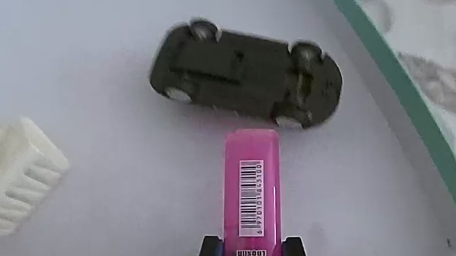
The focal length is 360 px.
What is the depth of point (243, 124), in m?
0.155
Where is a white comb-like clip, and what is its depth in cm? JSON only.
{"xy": [8, 177], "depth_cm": 11.9}
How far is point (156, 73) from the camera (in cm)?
13.6
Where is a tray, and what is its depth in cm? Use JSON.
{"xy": [389, 56], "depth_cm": 13.6}
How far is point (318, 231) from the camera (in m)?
0.141
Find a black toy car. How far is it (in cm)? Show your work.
Pixel: (247, 76)
Opposite edges: (156, 54), (341, 93)
Apparent size = √((341 - 156)² + (93 - 54)²) = 189 px
Physical size ≈ 7.4 cm
Depth = focal length · physical size / apparent size = 360 · 7.4 / 189 = 14.1 cm
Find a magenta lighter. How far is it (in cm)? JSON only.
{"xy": [250, 208], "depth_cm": 11.9}
